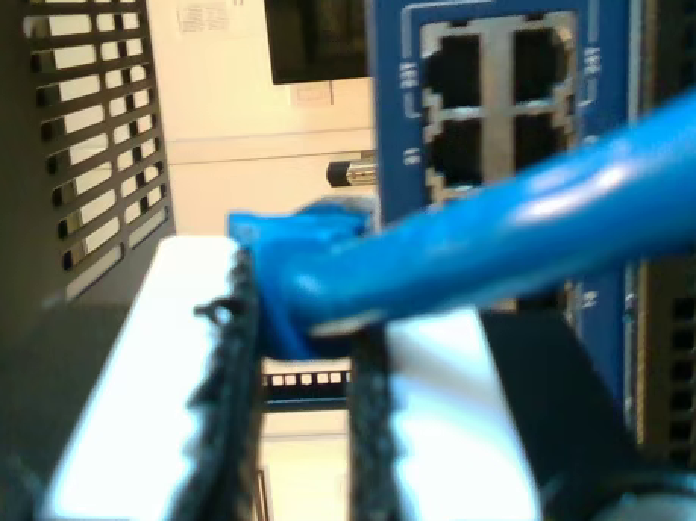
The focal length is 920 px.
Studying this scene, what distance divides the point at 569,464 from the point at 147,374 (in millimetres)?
36

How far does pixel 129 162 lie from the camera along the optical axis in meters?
0.505

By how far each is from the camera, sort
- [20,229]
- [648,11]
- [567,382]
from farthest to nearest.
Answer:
[20,229] → [648,11] → [567,382]

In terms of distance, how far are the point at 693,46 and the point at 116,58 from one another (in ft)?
1.275

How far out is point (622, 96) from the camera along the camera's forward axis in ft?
0.535

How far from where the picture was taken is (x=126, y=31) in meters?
0.510

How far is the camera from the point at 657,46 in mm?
153

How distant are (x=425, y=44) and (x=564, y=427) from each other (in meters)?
0.102

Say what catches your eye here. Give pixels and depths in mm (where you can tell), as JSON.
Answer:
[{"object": "ports", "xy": [499, 99], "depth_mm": 165}, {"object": "cable", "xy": [549, 221]}]

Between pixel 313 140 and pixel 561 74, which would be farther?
pixel 313 140

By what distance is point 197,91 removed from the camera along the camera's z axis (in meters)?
2.448

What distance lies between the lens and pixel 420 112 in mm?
167

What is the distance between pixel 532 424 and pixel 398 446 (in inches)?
0.45

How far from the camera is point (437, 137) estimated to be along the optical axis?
0.550 feet

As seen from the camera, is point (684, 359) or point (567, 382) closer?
point (567, 382)

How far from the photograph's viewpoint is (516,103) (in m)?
0.165

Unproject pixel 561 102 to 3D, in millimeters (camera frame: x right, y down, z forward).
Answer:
(38, -28, 164)

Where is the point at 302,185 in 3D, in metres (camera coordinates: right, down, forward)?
(-0.127, -0.209, 2.570)
